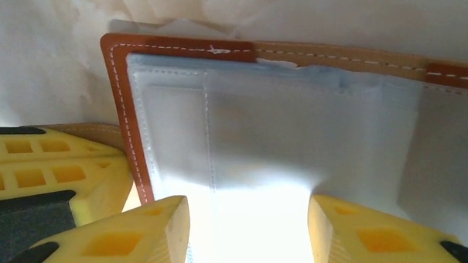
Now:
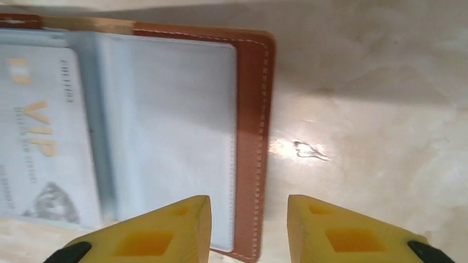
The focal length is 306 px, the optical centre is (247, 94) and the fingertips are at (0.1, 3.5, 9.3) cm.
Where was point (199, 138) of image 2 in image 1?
out of view
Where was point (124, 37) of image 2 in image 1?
[407, 83]
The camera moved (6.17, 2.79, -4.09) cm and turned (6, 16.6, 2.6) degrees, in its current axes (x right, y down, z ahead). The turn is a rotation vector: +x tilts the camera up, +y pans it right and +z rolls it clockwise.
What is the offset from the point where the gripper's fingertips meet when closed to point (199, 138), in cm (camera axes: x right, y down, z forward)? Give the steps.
In image 1: out of view, so can't triangulate
Estimated depth ~ 12.2 cm
Right of the camera = (x - centre x) * depth / focal length = (199 - 247) * 12.2 / 306 = -1.9 cm
Down from the camera = (y - centre y) * depth / focal length = (138 - 94) * 12.2 / 306 = 1.8 cm
Offset = (right, down, depth) - fingertips = (-1.9, 1.8, 12.2) - (0.1, 3.5, 9.3) = (-2.0, -1.7, 2.9) cm
Would the fingertips close on that exact spot? no
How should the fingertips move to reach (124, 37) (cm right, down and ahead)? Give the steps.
In image 1: (407, 83)
Lens distortion: small
Without the rotation = (407, 83) rotated by (-6, -16.6, -2.6) degrees = (307, 110)
Parallax in x = 307 - 124 = 183 px
Pixels from centre = 307 - 247 = 60 px
Depth = (focal length * move right - pixels from centre * move ahead) / parallax = (306 * 6.17 - 60 * (-4.09)) / 183 = (1888.02 - (-245.4)) / 183 = 2133.42 / 183 = 11.7 cm
Right of the camera = (x - centre x) * depth / focal length = (124 - 247) * 11.7 / 306 = -4.7 cm
Down from the camera = (y - centre y) * depth / focal length = (37 - 94) * 11.7 / 306 = -2.2 cm
Offset = (right, down, depth) - fingertips = (-4.7, -2.2, 11.7) - (0.1, 3.5, 9.3) = (-4.8, -5.7, 2.4) cm
Would the fingertips close on that exact spot? no
